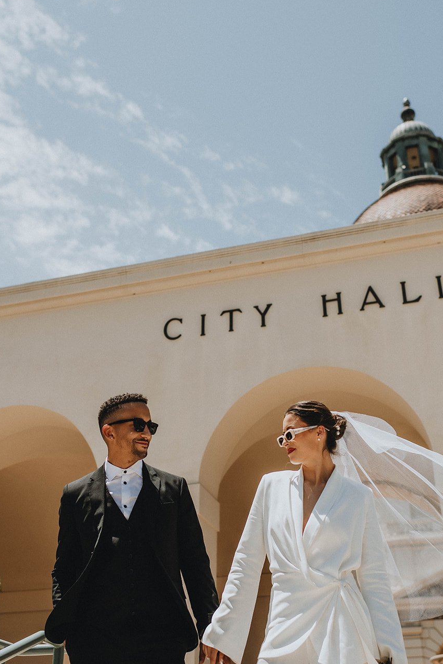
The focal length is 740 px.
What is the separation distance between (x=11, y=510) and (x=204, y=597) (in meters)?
9.61

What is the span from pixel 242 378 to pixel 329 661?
485 cm

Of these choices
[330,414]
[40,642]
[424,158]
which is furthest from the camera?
[424,158]

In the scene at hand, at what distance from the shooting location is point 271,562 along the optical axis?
3.37 m

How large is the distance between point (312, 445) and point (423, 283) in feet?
14.4

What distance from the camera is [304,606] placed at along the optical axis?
3.09 m

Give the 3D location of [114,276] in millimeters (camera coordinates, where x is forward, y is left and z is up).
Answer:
(8652, 1240, 644)

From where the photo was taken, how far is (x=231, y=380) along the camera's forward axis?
7.70 meters

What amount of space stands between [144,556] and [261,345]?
467 cm

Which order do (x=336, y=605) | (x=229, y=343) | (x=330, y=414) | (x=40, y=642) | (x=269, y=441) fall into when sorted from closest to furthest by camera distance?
(x=336, y=605) → (x=330, y=414) → (x=40, y=642) → (x=229, y=343) → (x=269, y=441)

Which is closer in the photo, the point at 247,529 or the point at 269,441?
the point at 247,529

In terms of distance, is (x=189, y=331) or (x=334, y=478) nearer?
(x=334, y=478)

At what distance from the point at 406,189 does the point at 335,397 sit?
24136mm

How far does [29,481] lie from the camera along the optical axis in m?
11.7

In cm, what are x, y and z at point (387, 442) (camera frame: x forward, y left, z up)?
(404, -91, -60)

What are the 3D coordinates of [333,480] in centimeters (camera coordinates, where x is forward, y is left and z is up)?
(345, -52, -69)

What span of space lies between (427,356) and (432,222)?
1.44 metres

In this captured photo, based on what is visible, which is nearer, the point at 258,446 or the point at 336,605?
the point at 336,605

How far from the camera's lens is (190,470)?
24.3ft

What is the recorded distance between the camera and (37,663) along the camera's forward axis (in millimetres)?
11634

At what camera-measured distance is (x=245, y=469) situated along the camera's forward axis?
35.1 ft

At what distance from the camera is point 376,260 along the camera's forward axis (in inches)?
306

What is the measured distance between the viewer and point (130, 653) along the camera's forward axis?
3.01 m
